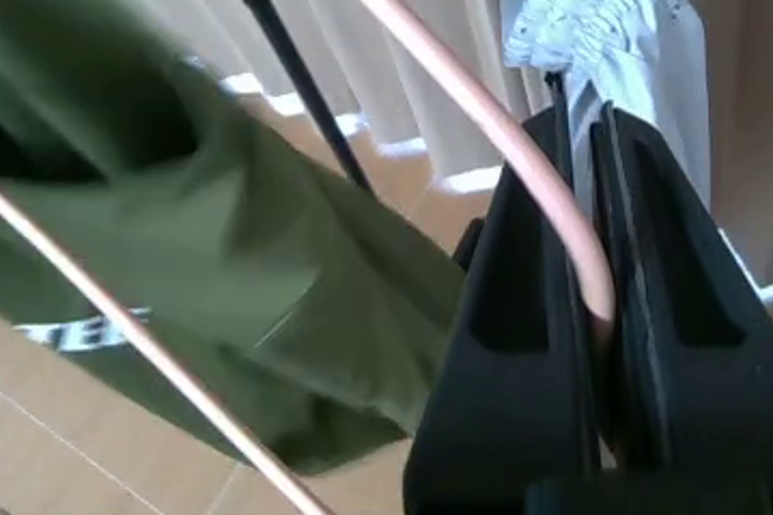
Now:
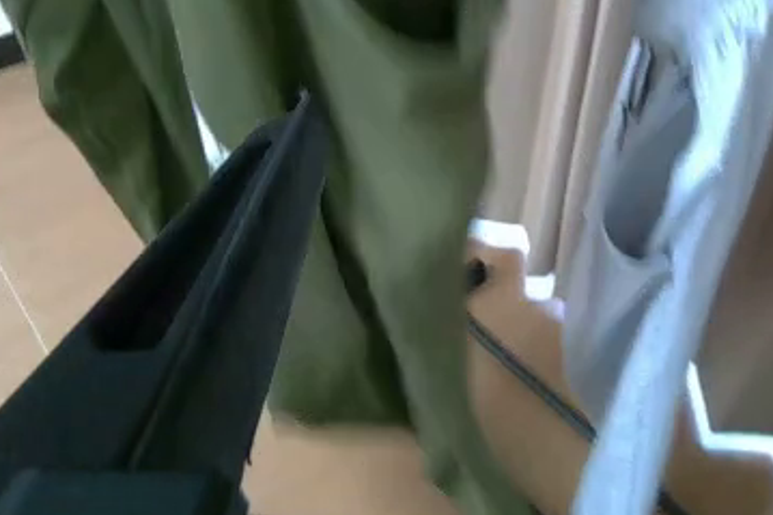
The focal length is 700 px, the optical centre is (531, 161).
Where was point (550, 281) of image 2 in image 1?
hidden
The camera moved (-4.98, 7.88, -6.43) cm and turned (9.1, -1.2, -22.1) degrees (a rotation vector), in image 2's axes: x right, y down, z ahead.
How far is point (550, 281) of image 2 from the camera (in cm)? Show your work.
Match in image 1: hidden, so can't triangulate
Depth by eye: about 133.4 cm
